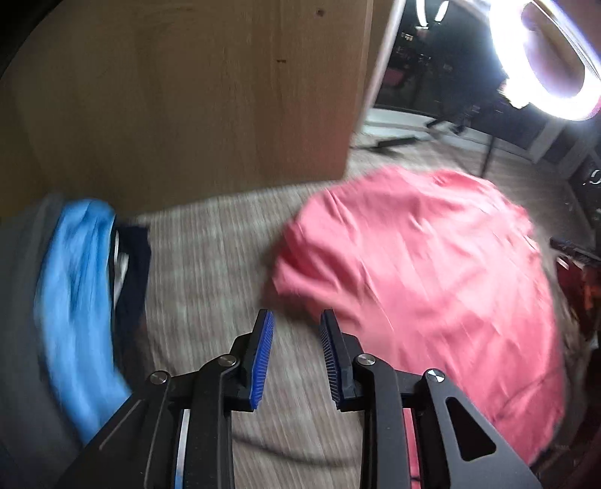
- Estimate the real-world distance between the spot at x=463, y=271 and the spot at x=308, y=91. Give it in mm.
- 273 millimetres
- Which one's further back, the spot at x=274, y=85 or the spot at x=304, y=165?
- The spot at x=304, y=165
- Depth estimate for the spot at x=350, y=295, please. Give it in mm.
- 211 millimetres
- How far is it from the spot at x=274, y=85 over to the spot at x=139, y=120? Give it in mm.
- 120 millimetres
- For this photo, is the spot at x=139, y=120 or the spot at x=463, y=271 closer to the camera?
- The spot at x=139, y=120
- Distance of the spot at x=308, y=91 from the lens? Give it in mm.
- 170 millimetres
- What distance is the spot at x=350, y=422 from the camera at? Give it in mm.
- 160 millimetres
